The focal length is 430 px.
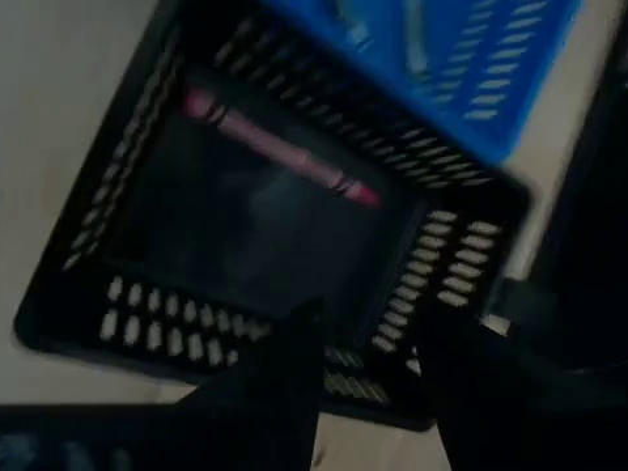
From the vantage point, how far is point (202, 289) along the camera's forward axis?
0.579 ft

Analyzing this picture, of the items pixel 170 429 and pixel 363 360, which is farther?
pixel 363 360

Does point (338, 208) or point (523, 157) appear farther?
point (523, 157)

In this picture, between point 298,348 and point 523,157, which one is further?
point 523,157

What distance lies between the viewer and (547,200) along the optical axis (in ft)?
0.84

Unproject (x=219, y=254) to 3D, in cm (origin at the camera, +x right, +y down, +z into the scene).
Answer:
(-3.9, 0.8, 17.7)

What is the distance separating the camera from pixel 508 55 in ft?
0.56

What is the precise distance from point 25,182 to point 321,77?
4.18 inches

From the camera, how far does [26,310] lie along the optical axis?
10.7cm

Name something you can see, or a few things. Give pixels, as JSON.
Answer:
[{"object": "black tray", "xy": [97, 236]}]

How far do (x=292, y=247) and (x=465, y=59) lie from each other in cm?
11.5

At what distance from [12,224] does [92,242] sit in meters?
0.04

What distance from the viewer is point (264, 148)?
176mm

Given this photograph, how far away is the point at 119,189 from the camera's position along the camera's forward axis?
13.9cm

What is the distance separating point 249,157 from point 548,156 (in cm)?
18.4

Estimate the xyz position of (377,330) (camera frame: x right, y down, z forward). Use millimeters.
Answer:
(32, 47, 209)

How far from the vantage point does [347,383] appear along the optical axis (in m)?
0.17

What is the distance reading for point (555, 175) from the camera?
25.4 cm
